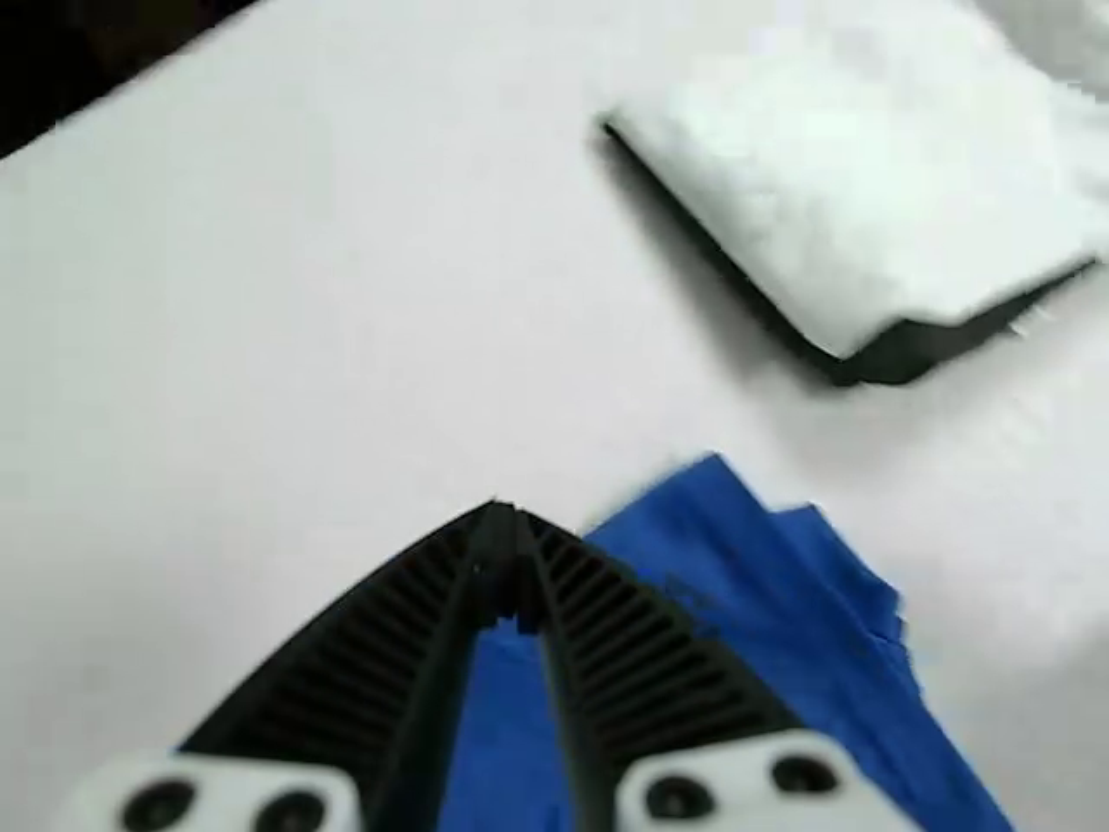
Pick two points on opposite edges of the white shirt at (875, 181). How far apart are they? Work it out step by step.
Physical size: about 13.5 cm
Endpoints: (730, 263), (1057, 80)
Size in the image = sqrt((1057 - 730)^2 + (263 - 80)^2) = 375 px
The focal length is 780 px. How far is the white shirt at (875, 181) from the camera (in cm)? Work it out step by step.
Distance = focal length * physical size / size in the image = 780 * 13.5 / 375 = 28.1 cm
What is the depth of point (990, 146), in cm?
27.0
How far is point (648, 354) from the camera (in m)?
0.30
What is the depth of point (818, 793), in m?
0.08
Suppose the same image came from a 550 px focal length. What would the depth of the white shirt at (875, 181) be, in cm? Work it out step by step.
Distance = focal length * physical size / size in the image = 550 * 13.5 / 375 = 19.8 cm
